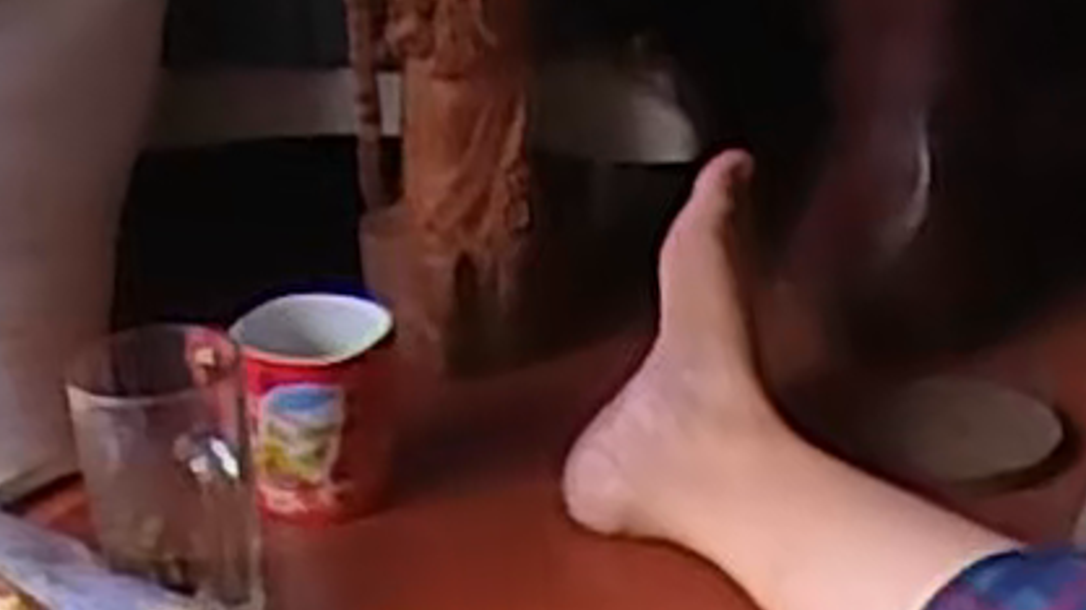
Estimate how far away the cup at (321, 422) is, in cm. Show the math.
Opposite edges: (311, 293), (311, 522)
True size: about 11.3 cm
Size in pixels = 522 - 293 = 229 px
Focal length: about 1990 px
Distance = focal length * true size / size in pixels = 1990 * 11.3 / 229 = 98.2 cm
